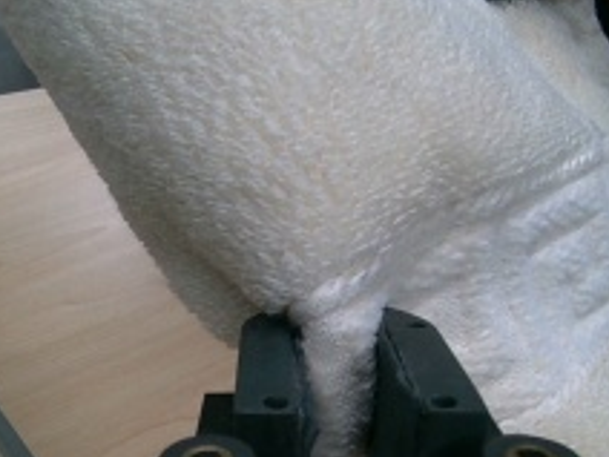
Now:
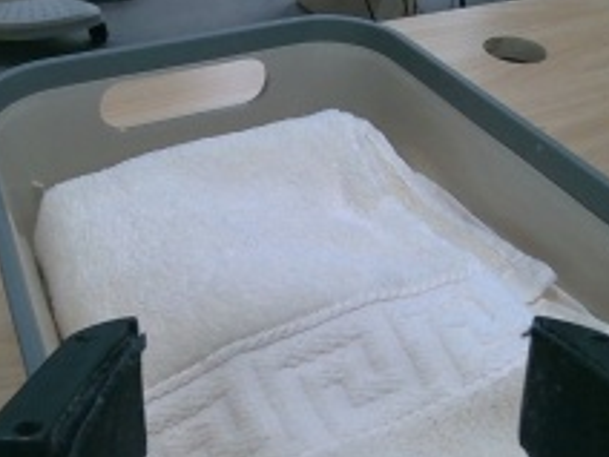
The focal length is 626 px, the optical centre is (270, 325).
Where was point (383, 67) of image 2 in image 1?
out of view
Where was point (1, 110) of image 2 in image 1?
out of view
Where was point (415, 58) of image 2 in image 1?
out of view
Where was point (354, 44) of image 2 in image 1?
out of view
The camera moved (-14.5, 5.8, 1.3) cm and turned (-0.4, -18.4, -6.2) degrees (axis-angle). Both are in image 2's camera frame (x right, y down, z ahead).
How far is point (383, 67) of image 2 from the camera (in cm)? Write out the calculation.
Match in image 1: out of view, so can't triangulate
Depth by eye ≈ 30.0 cm
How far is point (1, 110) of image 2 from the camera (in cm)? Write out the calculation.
Match in image 1: out of view, so can't triangulate
Depth by eye ≈ 25.5 cm
